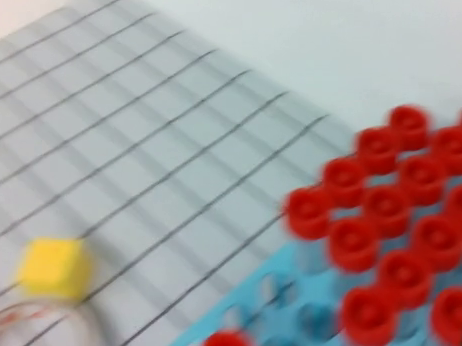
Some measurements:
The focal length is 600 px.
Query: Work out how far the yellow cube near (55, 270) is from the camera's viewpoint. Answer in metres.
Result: Around 0.418 metres.
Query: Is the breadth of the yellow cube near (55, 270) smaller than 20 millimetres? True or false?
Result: False
